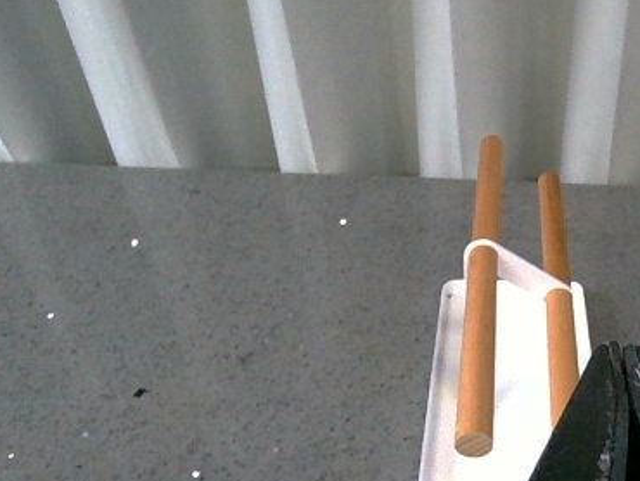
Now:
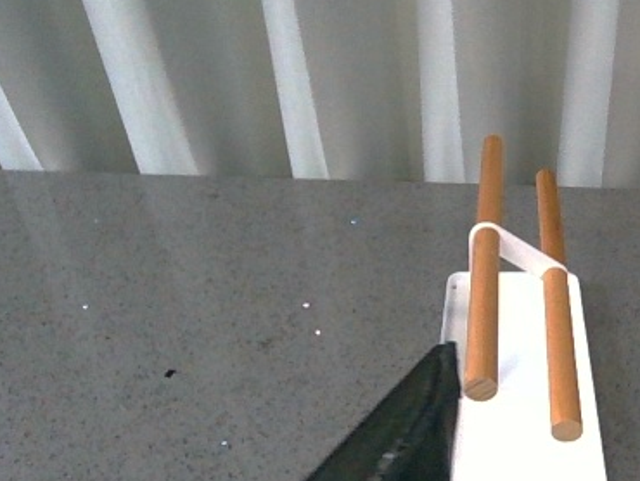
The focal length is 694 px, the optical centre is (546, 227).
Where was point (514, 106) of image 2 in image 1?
[515, 98]
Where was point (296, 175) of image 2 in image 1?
[283, 169]
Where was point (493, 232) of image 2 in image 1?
[491, 251]
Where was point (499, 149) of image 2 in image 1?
[498, 152]
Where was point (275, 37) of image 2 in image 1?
[259, 22]
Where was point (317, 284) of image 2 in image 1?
[302, 292]
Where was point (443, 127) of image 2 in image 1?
[440, 120]
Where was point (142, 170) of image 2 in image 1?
[119, 162]
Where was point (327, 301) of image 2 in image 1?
[313, 311]
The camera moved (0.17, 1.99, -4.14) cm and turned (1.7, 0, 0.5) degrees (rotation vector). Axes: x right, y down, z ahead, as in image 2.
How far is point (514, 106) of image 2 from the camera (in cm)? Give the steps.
In image 1: (515, 98)
Lens distortion: small
Without the rotation = (515, 98) rotated by (-1.7, 0, -0.5) degrees = (514, 119)
Disparity in y = 119 - 106 = 13 px
Pixels from centre = 119 - 227 = -108 px
Depth = (focal length * move down - pixels from centre * move ahead) / disparity = (694 * 1.99 - (-108) * (-4.14)) / 13 = (1381.06 - 447.12) / 13 = 933.94 / 13 = 71.8 cm
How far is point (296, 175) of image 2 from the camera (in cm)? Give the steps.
In image 1: (283, 169)
Lens distortion: small
Without the rotation = (283, 169) rotated by (-1.7, 0, -0.5) degrees = (283, 192)
Disparity in y = 192 - 175 = 17 px
Pixels from centre = 192 - 227 = -35 px
Depth = (focal length * move down - pixels from centre * move ahead) / disparity = (694 * 1.99 - (-35) * (-4.14)) / 17 = (1381.06 - 144.9) / 17 = 1236.16 / 17 = 72.7 cm
